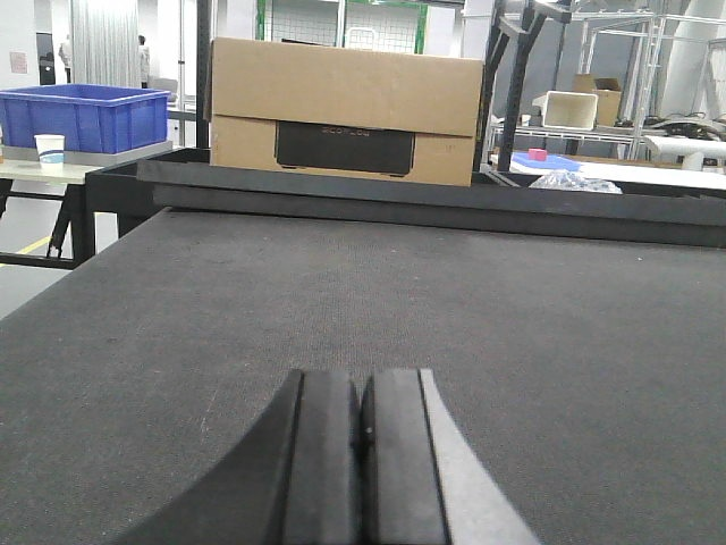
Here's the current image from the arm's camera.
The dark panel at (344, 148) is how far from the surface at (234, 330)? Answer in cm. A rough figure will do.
Approx. 49 cm.
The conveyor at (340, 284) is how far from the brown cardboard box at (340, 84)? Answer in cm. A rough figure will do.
Approx. 40 cm.
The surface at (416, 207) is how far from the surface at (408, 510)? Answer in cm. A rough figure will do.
Approx. 89 cm.
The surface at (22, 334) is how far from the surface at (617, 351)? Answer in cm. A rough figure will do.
Approx. 55 cm.
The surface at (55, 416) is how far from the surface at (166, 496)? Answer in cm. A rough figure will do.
Approx. 12 cm.
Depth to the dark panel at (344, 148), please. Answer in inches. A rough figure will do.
Approx. 37 in.
